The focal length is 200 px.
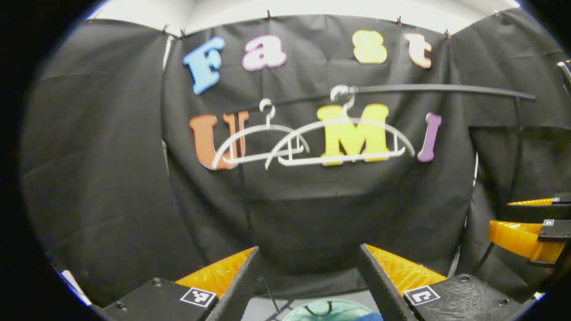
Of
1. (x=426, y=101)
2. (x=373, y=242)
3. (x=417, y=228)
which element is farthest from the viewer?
(x=373, y=242)

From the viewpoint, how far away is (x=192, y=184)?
0.884m

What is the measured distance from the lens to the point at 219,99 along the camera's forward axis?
82.2cm

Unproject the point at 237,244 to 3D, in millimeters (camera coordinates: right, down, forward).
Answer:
(-280, 524, 970)

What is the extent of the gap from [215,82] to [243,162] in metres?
0.454

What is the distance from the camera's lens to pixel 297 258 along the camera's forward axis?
945 mm

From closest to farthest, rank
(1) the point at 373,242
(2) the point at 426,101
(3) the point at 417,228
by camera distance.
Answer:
(2) the point at 426,101 < (3) the point at 417,228 < (1) the point at 373,242

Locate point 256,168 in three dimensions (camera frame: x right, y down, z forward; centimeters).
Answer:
(-13.0, 4.2, 84.5)

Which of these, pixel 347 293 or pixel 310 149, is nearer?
pixel 310 149

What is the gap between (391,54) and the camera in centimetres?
71.5

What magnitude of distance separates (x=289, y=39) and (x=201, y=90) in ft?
1.637

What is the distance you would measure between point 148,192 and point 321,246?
90.4cm

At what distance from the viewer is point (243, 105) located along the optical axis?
0.821 m

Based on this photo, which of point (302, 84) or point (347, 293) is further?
point (347, 293)

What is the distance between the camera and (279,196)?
33.93 inches

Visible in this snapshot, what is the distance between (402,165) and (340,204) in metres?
0.364

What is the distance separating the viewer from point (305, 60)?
2.522 feet

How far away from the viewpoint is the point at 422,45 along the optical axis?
2.175ft

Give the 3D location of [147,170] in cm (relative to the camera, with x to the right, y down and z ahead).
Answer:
(-62.6, 4.5, 70.9)

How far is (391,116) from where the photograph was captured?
2.461 ft

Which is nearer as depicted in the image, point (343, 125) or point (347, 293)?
point (343, 125)

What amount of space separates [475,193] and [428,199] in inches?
11.15

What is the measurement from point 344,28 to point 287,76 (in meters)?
0.438
